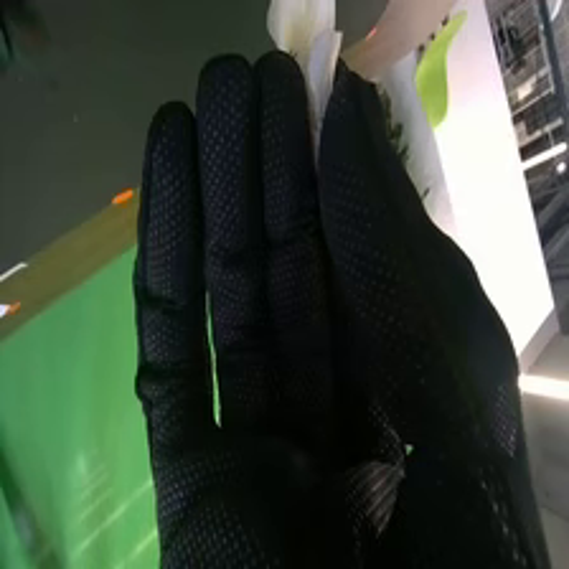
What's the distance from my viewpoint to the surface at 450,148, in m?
2.751 m
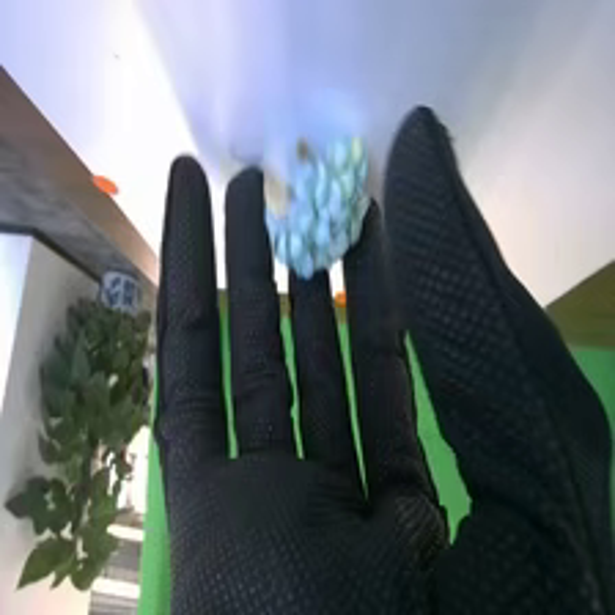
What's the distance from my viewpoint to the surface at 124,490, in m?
2.556 m
